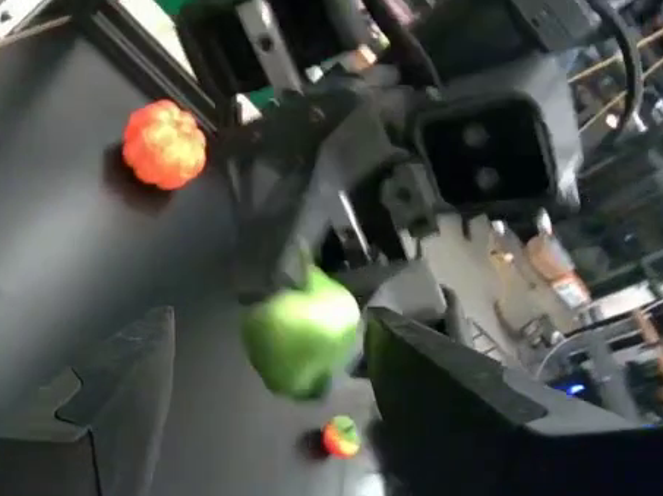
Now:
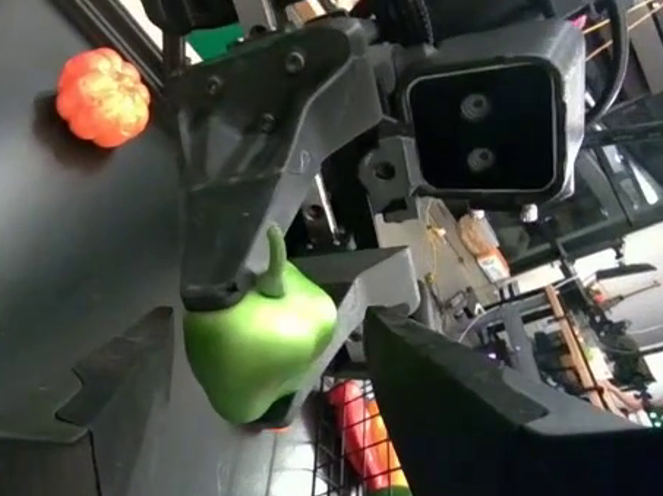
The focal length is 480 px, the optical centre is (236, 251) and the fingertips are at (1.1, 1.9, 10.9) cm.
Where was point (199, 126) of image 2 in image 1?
[246, 171]
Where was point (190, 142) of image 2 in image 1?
[239, 183]
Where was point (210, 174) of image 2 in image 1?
[255, 207]
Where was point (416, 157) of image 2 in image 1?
[432, 180]
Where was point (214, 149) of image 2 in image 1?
[258, 187]
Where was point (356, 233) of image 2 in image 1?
[384, 249]
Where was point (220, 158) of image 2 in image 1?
[263, 193]
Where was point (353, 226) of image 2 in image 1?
[382, 243]
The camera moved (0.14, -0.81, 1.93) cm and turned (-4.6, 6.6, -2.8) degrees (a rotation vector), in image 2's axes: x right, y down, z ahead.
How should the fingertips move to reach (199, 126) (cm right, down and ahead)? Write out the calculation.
Same point in image 1: (246, 171)
Lens distortion: too large to triangulate
Estimated depth ≈ 13.9 cm
Right of the camera = (x − centre x) × depth ÷ focal length = (199 − 236) × 13.9 ÷ 480 = -1.1 cm
Down from the camera = (y − centre y) × depth ÷ focal length = (126 − 251) × 13.9 ÷ 480 = -3.6 cm
From the fingertips = (right, down, depth) − fingertips = (-1.1, -3.6, 13.9) − (1.1, 1.9, 10.9) = (-2.2, -5.5, 3.0) cm
Is that point where the fingertips would close? no
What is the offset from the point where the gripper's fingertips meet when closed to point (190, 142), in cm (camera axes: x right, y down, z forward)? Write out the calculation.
Same point in image 1: (239, 183)
Lens distortion: small
With the camera's turn undone = (239, 183) rotated by (4.6, -6.6, 2.8) degrees = (187, 141)
Disparity in x = 187 − 190 = -3 px, too small to triangulate
Estimated depth ≈ 13.8 cm
Right of the camera = (x − centre x) × depth ÷ focal length = (190 − 236) × 13.8 ÷ 480 = -1.3 cm
Down from the camera = (y − centre y) × depth ÷ focal length = (142 − 251) × 13.8 ÷ 480 = -3.1 cm
From the fingertips = (right, down, depth) − fingertips = (-1.3, -3.1, 13.8) − (1.1, 1.9, 10.9) = (-2.4, -5.0, 2.9) cm
Is that point where the fingertips would close? no
